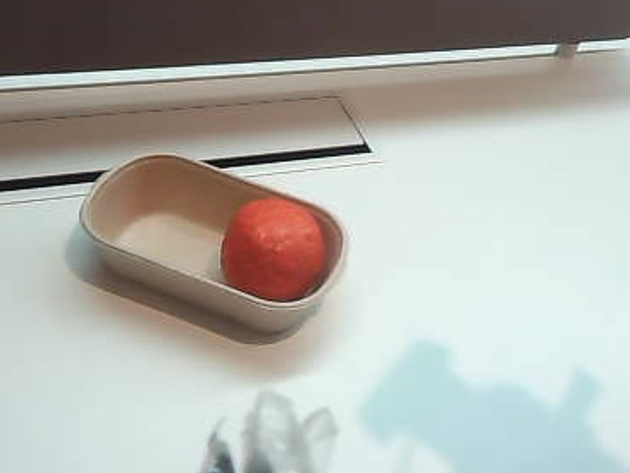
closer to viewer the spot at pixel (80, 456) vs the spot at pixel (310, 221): the spot at pixel (80, 456)
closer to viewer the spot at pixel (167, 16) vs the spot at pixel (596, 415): the spot at pixel (596, 415)
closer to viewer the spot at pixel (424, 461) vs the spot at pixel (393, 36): the spot at pixel (424, 461)
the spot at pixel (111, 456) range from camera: 0.470 m
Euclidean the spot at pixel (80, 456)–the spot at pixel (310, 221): 0.209 m
